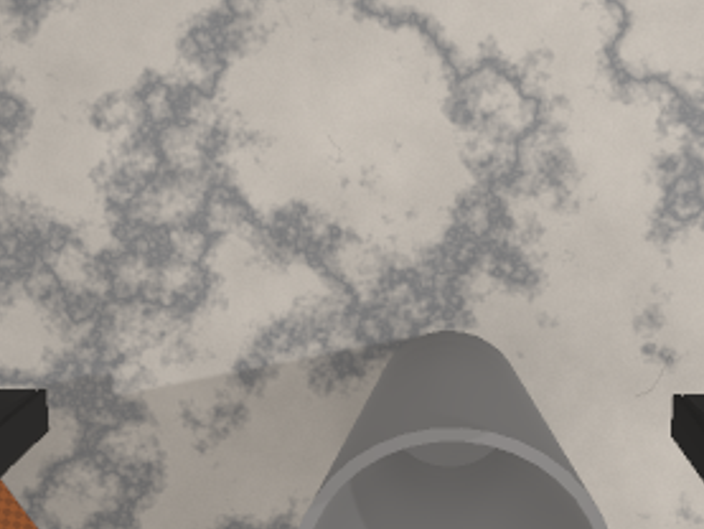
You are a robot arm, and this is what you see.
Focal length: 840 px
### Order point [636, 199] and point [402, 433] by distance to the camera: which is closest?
Point [402, 433].

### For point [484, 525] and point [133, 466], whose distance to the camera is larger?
Point [133, 466].

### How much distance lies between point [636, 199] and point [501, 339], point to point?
2.6 inches.

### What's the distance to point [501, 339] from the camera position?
11.4 inches.

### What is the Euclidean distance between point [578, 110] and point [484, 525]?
5.3 inches.

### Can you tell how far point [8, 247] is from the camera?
11.8 inches.

